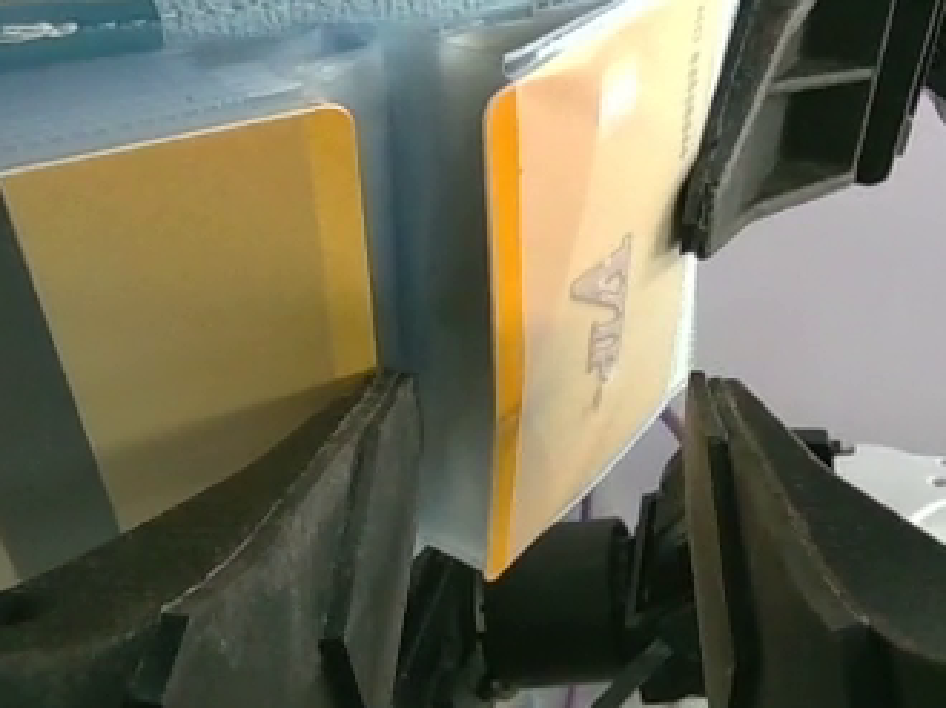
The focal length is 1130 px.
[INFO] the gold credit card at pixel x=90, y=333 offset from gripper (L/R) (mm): 46 left
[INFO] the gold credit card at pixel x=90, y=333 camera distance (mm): 116
